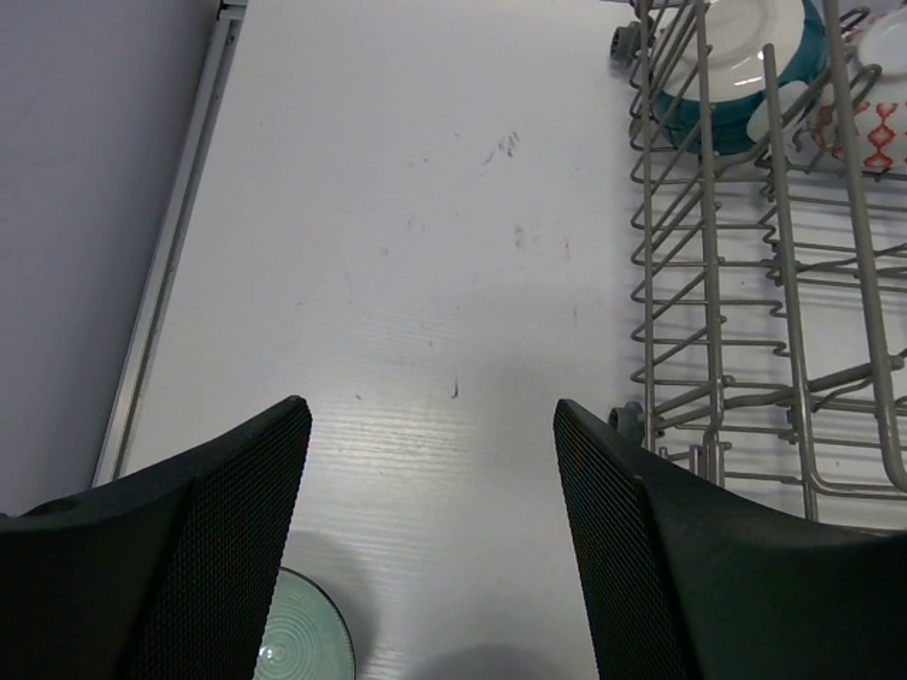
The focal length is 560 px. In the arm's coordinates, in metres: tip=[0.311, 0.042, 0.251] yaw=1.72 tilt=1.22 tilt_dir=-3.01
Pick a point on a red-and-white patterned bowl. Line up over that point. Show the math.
Red-and-white patterned bowl: pixel (880, 116)
Going straight down, the gripper lands at: (429, 487)
Error right in the image ≈ 0.300 m
Error up in the image ≈ 0.237 m
Image right, in the arm's axes = (cos(yaw), sin(yaw)) = (cos(1.72), sin(1.72)) = (-0.149, 0.989)
Image up, in the arm's axes = (-sin(yaw), cos(yaw)) = (-0.989, -0.149)
Move = error right × image right + error up × image up = 0.300 × (-0.149, 0.989) + 0.237 × (-0.989, -0.149) = (-0.279, 0.261) m
Goal = tip + move = (0.311, 0.042) + (-0.279, 0.261) = (0.032, 0.303) m
Length of the move = √((-0.279)² + 0.261²) = 0.382 m
Already lined up (within 0.02 m)? 0.382 ≥ 0.02, so no
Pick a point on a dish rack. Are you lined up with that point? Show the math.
Dish rack: pixel (770, 255)
Going straight down, the gripper lands at: (429, 487)
Error right in the image ≈ 0.266 m
Error up in the image ≈ 0.180 m
Image right, in the arm's axes = (cos(yaw), sin(yaw)) = (cos(1.72), sin(1.72)) = (-0.149, 0.989)
Image up, in the arm's axes = (-sin(yaw), cos(yaw)) = (-0.989, -0.149)
Move = error right × image right + error up × image up = 0.266 × (-0.149, 0.989) + 0.180 × (-0.989, -0.149) = (-0.218, 0.236) m
Goal = tip + move = (0.311, 0.042) + (-0.218, 0.236) = (0.093, 0.278) m
Length of the move = √((-0.218)² + 0.236²) = 0.321 m
Lined up (within 0.02 m)? 0.321 ≥ 0.02, so no
